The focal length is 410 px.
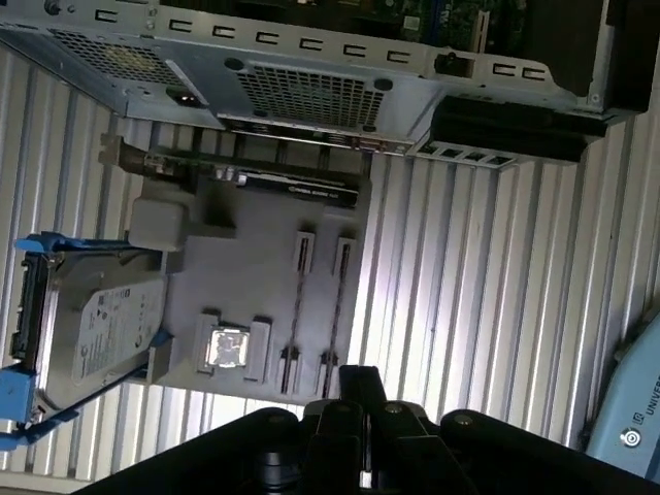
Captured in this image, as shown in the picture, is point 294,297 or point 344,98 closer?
point 344,98

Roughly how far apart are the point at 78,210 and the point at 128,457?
0.236 metres

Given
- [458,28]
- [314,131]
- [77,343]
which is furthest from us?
[458,28]

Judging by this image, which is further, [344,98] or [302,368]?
[302,368]

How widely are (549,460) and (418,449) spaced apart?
0.028 m

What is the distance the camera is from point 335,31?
0.707 feet

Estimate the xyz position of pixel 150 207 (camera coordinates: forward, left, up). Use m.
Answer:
(0.230, 0.103, 0.025)

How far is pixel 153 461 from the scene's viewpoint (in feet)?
0.283

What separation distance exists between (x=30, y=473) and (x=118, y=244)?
27.1 cm

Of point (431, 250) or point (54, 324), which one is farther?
point (431, 250)

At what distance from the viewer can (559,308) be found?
0.378 meters

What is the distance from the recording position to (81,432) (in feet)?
1.243

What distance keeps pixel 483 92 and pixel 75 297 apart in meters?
0.258

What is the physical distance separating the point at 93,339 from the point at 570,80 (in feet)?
1.052

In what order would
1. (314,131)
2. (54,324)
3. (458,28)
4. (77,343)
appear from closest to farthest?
1. (54,324)
2. (77,343)
3. (314,131)
4. (458,28)

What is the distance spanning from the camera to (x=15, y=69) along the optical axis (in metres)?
0.371

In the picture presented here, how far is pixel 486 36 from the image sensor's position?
34.7cm

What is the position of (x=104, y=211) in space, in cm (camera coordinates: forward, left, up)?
(37.5, 21.0, 3.7)

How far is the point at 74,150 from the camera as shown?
0.373m

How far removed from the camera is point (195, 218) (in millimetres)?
367

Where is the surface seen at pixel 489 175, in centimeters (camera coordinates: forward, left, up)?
(37.3, -14.5, 7.0)

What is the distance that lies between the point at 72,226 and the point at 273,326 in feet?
0.687

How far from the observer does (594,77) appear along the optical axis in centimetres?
20.9
